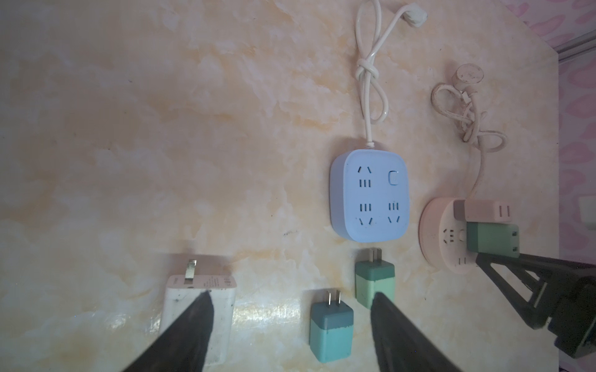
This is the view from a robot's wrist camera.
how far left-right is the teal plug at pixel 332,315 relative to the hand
1.8 inches right
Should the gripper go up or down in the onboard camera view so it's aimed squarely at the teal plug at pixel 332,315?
down
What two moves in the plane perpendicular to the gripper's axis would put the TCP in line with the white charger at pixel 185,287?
3.1 inches left / 2.0 inches down
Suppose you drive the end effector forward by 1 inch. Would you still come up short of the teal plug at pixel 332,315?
yes
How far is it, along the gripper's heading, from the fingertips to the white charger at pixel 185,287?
2.0 inches
